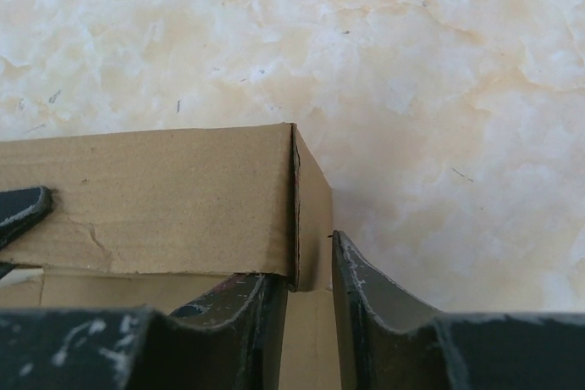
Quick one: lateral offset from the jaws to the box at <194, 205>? 3.3 centimetres left.
